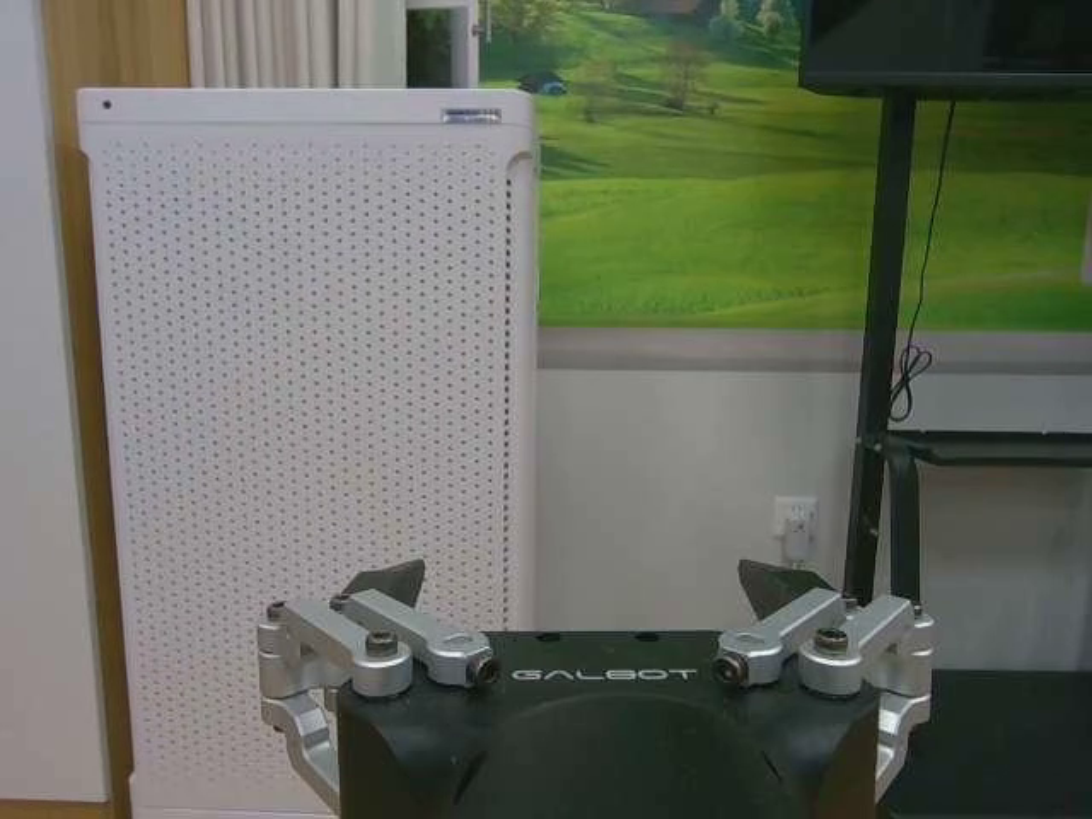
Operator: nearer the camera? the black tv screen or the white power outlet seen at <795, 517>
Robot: The black tv screen
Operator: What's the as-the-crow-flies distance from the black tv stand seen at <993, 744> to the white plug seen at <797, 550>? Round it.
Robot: Around 0.44 metres
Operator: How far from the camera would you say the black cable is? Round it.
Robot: Around 1.27 metres
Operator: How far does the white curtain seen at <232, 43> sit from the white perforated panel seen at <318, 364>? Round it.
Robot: Around 0.70 metres
